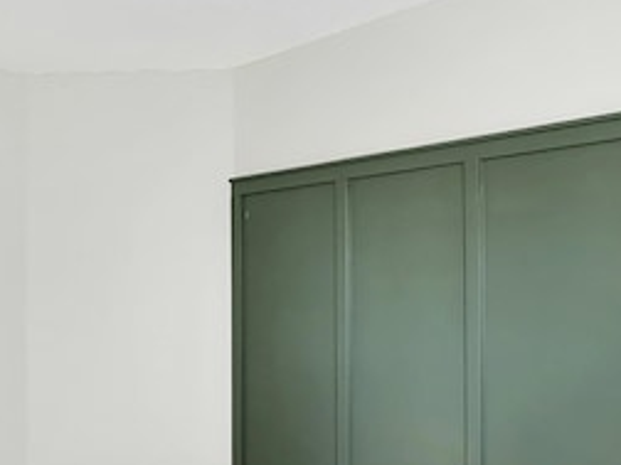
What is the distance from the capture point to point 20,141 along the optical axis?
3989 mm

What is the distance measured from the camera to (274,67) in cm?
383

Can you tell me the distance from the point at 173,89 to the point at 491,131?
1.65 metres

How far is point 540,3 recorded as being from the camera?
9.73 feet

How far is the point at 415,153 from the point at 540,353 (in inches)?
35.3

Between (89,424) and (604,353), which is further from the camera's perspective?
(89,424)

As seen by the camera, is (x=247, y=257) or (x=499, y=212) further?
(x=247, y=257)

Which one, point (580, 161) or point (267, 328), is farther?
point (267, 328)

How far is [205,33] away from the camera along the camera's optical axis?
3503 mm

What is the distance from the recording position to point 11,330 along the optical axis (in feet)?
12.7

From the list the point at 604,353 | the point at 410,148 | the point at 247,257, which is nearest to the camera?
the point at 604,353

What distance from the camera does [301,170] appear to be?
3.64m

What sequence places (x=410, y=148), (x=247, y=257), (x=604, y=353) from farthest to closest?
(x=247, y=257)
(x=410, y=148)
(x=604, y=353)

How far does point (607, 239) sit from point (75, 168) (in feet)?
8.11

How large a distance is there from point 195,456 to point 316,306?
0.99m

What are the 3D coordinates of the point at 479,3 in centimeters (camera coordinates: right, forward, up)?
(59, 313, 81)

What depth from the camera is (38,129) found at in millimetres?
4013

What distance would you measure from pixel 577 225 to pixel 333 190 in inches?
42.2

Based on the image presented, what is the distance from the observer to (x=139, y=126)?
3.99 meters

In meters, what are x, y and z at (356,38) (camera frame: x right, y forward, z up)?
(0.17, 3.52, 0.79)

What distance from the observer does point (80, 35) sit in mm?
3467

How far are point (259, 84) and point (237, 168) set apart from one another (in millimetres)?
398

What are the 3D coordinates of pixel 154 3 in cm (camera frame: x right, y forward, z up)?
(-60, 315, 86)
